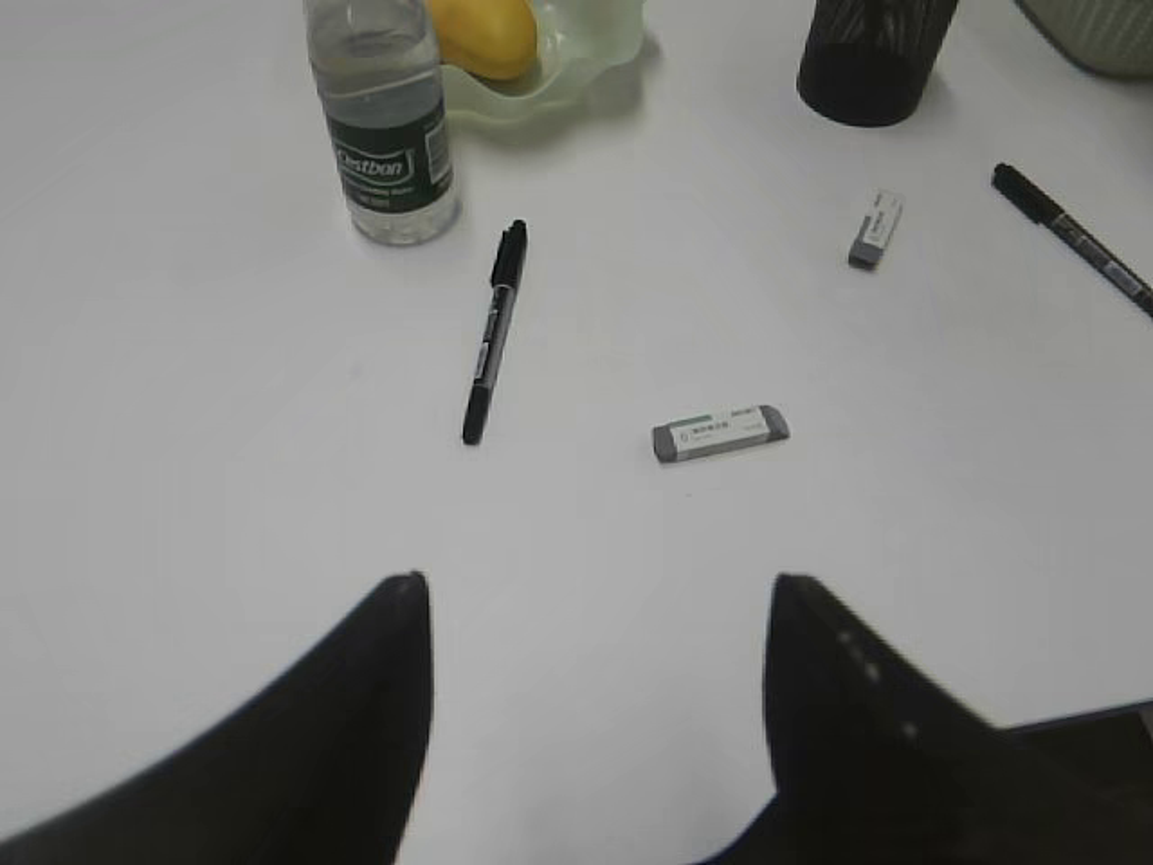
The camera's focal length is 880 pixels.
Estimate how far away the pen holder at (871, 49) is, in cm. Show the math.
True size ≈ 7.7 cm
Opposite edges: (802, 63), (934, 63)
Size in the image = 934 - 802 = 132 px
Depth = focal length · true size / size in the image = 880 · 7.7 / 132 = 51.3 cm
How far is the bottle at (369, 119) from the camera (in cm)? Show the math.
True size ≈ 5.4 cm
Opposite edges: (329, 125), (443, 110)
Size in the image = √((443 - 329)² + (125 - 110)²) = 115 px
Depth = focal length · true size / size in the image = 880 · 5.4 / 115 = 41.3 cm
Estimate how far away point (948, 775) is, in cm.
7.3
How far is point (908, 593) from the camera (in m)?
0.371
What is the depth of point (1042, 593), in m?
0.374
